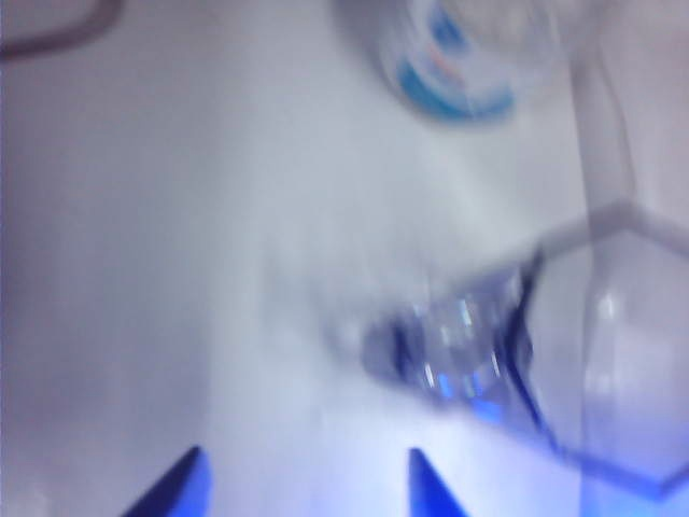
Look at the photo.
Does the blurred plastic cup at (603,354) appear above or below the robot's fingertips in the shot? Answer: Above
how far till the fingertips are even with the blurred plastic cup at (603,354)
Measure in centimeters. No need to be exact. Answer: Approx. 13 centimeters
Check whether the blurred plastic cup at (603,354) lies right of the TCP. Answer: Yes
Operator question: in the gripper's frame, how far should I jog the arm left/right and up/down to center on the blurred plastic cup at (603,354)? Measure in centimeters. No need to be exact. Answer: Right 14 centimeters, then down 9 centimeters
